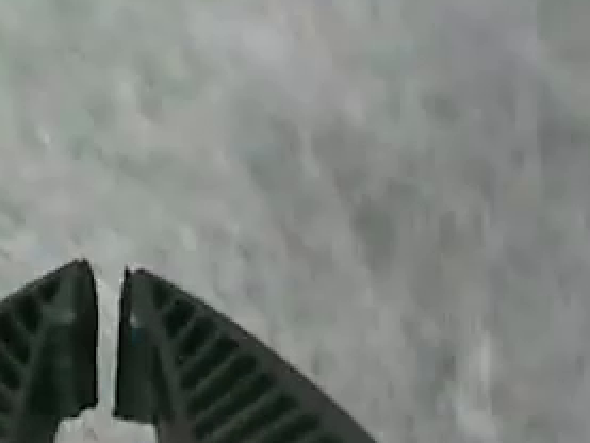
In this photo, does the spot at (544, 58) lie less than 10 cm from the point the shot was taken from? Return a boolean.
False
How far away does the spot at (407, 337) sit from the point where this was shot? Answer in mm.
223 mm.
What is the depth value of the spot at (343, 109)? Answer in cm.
21.6 cm.
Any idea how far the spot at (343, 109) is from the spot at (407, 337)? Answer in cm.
5.3 cm.
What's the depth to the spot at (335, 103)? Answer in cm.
21.5 cm.
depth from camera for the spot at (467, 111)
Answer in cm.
22.4 cm.
